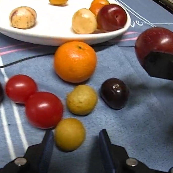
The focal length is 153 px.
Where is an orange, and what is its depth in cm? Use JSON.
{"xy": [74, 61], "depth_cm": 14.1}
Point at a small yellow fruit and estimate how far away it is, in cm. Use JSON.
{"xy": [69, 136], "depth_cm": 11.0}
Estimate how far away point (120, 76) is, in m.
0.182
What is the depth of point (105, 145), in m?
0.094
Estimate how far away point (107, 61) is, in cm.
19.0
